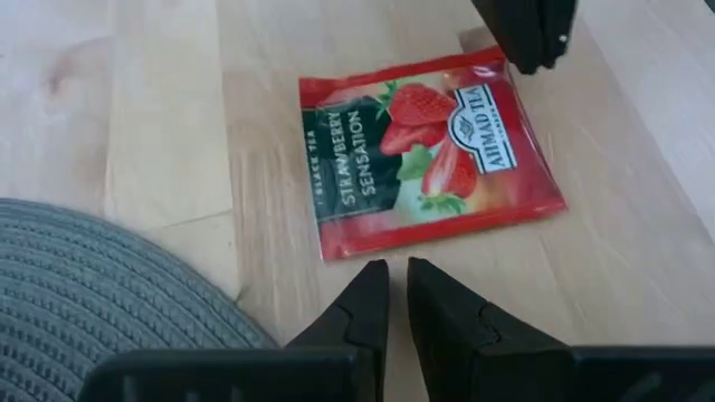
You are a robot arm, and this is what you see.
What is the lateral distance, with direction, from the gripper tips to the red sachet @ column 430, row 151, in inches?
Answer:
The horizontal offset in the image from the tool tip to the red sachet @ column 430, row 151 is 0.5 in right.
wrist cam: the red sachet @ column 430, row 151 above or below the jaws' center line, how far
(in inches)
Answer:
In the tool frame, the up-or-down offset from the tool line to the red sachet @ column 430, row 151 is 1.2 in up.
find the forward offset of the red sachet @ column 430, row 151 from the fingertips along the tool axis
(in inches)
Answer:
Along where the gripper points, the separation between its tips and the red sachet @ column 430, row 151 is 0.9 in.
